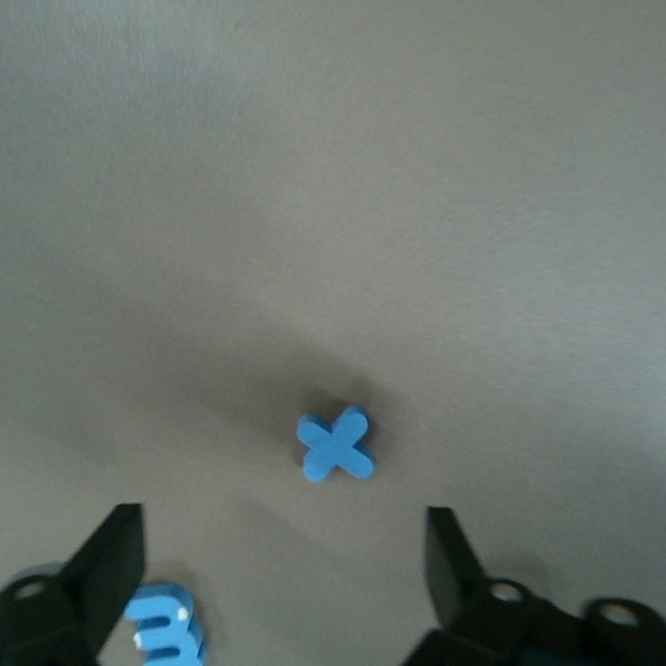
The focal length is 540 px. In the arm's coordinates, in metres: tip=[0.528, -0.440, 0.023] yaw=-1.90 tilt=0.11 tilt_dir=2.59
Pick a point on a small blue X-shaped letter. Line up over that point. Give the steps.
Small blue X-shaped letter: at (336, 444)
Going straight down, the gripper lands at: (291, 496)
Offset right in the image ≈ 0.017 m
Offset up in the image ≈ 0.023 m
Image right, in the arm's axes = (cos(yaw), sin(yaw)) = (cos(-1.90), sin(-1.90)) = (-0.323, -0.946)
Image up, in the arm's axes = (-sin(yaw), cos(yaw)) = (0.946, -0.323)
Move = offset right × image right + offset up × image up = 0.017 × (-0.323, -0.946) + 0.023 × (0.946, -0.323) = (0.016, -0.024) m
Goal = tip + move = (0.528, -0.440) + (0.016, -0.024) = (0.544, -0.464) m
Distance to move = √(0.016² + (-0.024)²) = 0.029 m
Lined up before moving (within 0.02 m)? 0.029 ≥ 0.02, so no
